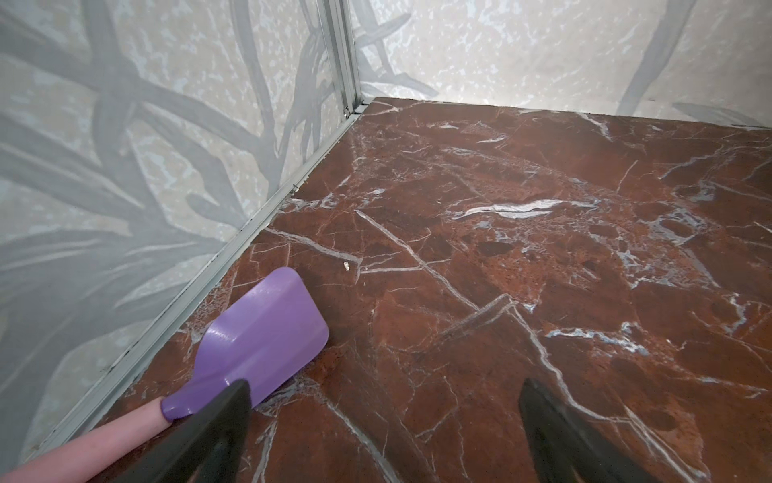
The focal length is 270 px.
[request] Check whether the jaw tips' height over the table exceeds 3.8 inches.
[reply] No
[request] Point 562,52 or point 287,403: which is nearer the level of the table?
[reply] Point 287,403
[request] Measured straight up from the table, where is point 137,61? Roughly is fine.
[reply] Approximately 5 inches
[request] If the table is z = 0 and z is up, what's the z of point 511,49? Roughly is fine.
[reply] Approximately 2 inches
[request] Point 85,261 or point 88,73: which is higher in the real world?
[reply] Point 88,73
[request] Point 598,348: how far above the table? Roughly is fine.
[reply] Approximately 0 inches
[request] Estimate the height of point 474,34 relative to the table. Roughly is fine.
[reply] Approximately 3 inches
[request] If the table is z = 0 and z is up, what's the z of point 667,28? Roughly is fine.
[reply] Approximately 3 inches
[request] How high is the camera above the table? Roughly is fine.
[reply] Approximately 7 inches
